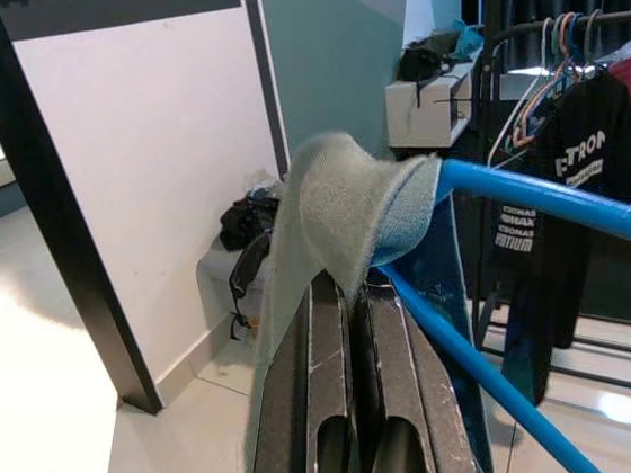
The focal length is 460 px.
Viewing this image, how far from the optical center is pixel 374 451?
2.74 inches

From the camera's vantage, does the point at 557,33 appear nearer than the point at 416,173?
No

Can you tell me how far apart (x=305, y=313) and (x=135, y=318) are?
1.109m

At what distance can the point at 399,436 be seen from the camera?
2.64 inches

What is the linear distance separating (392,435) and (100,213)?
103.2 centimetres

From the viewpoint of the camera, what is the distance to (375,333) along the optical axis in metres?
0.077

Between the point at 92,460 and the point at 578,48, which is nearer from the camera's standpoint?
the point at 578,48

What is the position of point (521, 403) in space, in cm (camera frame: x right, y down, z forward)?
(5.1, 4.2, 11.5)

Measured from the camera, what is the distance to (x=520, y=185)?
0.095m

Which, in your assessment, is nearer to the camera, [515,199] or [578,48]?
[515,199]

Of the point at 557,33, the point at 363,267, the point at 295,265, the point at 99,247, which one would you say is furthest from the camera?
the point at 99,247

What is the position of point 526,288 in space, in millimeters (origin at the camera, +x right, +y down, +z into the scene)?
(399, 98, 867)

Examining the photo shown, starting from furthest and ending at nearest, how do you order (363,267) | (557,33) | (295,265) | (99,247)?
1. (99,247)
2. (557,33)
3. (295,265)
4. (363,267)

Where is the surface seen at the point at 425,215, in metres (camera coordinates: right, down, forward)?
(0.022, -0.004, 0.093)

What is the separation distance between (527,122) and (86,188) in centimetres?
86.1

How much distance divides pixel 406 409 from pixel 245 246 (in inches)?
45.38

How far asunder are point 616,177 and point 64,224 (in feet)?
3.487

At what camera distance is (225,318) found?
135.8 centimetres

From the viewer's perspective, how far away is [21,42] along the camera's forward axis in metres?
0.811

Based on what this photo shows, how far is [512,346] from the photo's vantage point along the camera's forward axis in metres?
0.951

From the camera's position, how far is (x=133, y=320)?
1.086 meters

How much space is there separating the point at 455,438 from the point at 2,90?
102.4cm

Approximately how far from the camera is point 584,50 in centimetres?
73.1
